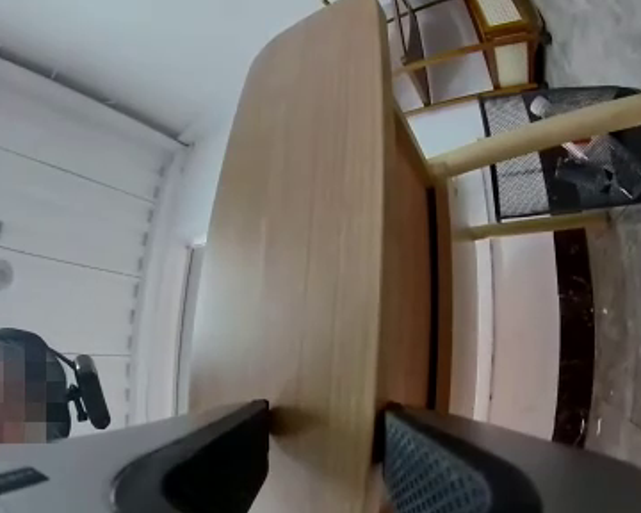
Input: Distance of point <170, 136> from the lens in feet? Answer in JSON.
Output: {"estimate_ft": 7.9}
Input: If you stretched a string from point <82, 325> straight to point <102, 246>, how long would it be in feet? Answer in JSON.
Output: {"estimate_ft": 2.2}
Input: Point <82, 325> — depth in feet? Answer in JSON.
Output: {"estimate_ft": 5.7}
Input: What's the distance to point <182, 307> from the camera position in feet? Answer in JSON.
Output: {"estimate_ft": 7.1}
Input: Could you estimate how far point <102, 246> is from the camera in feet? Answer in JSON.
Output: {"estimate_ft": 6.4}
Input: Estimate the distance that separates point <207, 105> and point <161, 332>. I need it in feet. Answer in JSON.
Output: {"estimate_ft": 6.3}
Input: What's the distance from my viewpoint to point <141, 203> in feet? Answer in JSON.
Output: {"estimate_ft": 7.5}
